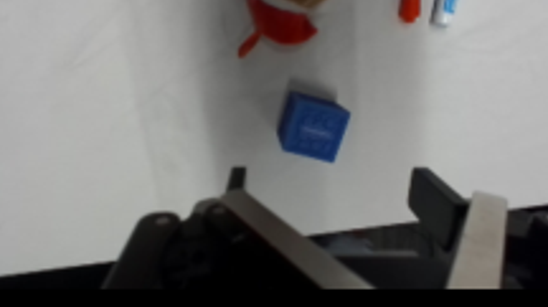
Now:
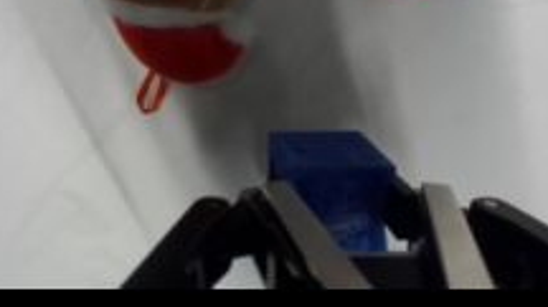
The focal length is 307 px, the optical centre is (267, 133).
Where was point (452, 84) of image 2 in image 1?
[420, 88]
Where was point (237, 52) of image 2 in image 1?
[312, 33]
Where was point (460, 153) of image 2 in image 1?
[416, 132]
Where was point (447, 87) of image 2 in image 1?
[417, 88]
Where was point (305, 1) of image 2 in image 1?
[349, 15]
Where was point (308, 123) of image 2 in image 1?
[331, 89]
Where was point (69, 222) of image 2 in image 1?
[164, 115]
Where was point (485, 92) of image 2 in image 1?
[438, 97]
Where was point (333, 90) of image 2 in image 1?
[351, 72]
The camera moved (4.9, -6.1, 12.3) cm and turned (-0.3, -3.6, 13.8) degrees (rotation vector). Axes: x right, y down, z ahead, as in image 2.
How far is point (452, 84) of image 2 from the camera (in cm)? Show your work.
In image 1: (420, 88)
Lens distortion: small
With the camera's turn undone = (420, 88) rotated by (0.3, 3.6, -13.8) degrees = (429, 46)
Shift in y = 46 - 84 = -38 px
Pixels from centre = 46 - 133 = -87 px
Depth = (focal length × move down - pixels from centre × move ahead) / shift = (307 × (-6.1) - (-87) × 12.3) / (-38) = (-1872.7 - (-1070.1)) / (-38) = -802.6 / (-38) = 21.1 cm
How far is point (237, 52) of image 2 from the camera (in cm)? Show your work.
In image 1: (312, 33)
Lens distortion: small
With the camera's turn undone = (312, 33) rotated by (0.3, 3.6, -13.8) degrees = (306, 20)
Shift in x = 306 - 237 = 69 px
Pixels from centre = 306 - 267 = 39 px
Depth = (focal length × move right - pixels from centre × move ahead) / shift = (307 × 4.9 - 39 × 12.3) / 69 = (1504.3 - 479.7) / 69 = 1024.6 / 69 = 14.8 cm
